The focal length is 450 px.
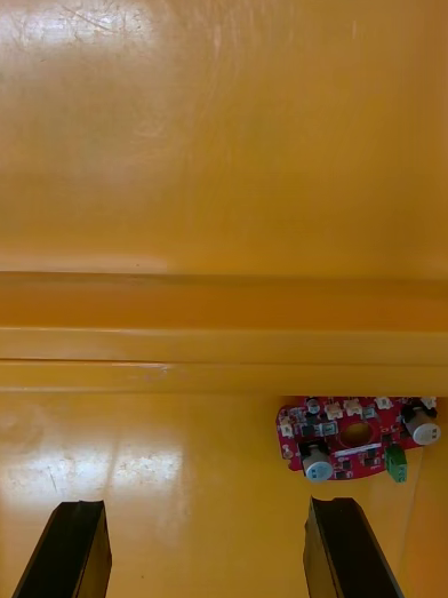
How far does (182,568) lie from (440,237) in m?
0.27

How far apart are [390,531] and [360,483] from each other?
49mm

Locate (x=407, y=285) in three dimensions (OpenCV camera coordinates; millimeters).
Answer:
(98, -7, 242)

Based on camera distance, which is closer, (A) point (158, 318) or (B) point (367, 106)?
(A) point (158, 318)

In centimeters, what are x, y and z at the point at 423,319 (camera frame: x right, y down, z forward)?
(8.8, 0.9, 19.9)

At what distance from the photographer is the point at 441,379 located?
0.19 meters

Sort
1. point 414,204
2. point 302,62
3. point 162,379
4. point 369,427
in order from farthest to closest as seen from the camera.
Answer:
point 369,427 > point 414,204 > point 302,62 > point 162,379

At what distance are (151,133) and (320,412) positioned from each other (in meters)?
0.17

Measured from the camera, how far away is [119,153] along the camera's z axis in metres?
0.22

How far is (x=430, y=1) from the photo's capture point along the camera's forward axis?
20.5 cm

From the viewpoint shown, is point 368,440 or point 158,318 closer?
point 158,318

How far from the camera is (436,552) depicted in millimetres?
276

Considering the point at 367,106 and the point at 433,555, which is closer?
the point at 367,106

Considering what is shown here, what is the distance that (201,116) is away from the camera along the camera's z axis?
217 millimetres

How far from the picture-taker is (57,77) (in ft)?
0.69

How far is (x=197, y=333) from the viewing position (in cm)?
18.4

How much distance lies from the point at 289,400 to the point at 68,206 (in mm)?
164

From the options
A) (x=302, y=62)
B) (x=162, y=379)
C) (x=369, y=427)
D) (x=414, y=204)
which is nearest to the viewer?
(x=162, y=379)

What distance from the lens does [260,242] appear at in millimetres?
237

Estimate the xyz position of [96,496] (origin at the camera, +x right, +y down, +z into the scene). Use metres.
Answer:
(-0.082, 0.127, 0.285)

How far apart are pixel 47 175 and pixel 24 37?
6.2cm

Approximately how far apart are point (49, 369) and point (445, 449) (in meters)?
0.23

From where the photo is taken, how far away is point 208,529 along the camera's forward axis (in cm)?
29.6
